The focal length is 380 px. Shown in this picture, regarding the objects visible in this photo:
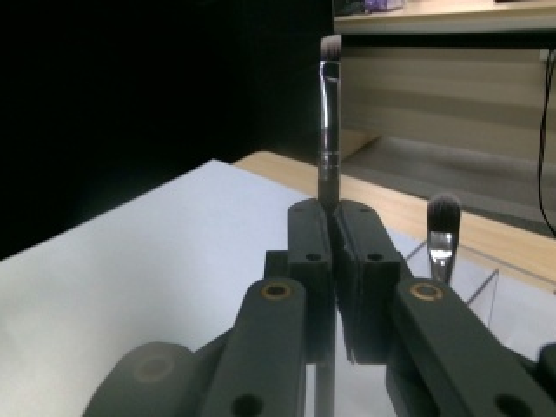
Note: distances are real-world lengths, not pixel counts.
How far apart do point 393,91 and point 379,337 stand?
1.617 metres

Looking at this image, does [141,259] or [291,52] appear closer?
[141,259]

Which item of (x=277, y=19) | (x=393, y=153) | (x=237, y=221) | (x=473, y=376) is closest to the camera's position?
(x=473, y=376)

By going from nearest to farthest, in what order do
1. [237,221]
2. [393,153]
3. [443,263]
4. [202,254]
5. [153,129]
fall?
1. [443,263]
2. [202,254]
3. [237,221]
4. [153,129]
5. [393,153]

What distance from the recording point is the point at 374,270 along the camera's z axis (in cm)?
7.3

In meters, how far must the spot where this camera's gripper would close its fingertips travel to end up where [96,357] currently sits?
0.311

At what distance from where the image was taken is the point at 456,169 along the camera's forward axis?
5.718 ft

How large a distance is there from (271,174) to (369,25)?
2.975ft

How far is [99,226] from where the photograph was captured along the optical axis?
53.8 cm

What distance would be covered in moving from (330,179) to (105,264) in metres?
0.403

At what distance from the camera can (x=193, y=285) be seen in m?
0.394

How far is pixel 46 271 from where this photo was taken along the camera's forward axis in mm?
465

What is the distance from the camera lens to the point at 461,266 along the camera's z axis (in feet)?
0.744

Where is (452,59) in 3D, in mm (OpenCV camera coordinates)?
(618, -526, 1301)

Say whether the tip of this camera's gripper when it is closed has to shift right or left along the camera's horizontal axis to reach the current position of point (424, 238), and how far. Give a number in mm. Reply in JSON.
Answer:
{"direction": "right", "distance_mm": 153}

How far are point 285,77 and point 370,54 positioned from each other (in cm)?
40.6

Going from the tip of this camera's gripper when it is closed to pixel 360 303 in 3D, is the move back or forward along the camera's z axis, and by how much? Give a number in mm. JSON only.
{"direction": "back", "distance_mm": 36}

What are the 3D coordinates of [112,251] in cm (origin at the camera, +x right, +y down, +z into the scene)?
(-20.5, 5.3, 47.7)

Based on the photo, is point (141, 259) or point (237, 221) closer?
point (141, 259)

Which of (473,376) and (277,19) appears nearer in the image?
(473,376)

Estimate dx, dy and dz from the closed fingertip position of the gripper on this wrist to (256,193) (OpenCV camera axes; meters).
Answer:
(-0.044, -0.027, 0.425)

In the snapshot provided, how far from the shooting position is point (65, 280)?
1.454 feet

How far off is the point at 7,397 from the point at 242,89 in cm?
125.6

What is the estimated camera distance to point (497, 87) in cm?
123.3

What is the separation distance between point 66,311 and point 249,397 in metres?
0.418

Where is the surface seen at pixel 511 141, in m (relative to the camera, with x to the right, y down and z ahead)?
(0.821, -0.235, 1.283)

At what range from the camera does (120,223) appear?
537 millimetres
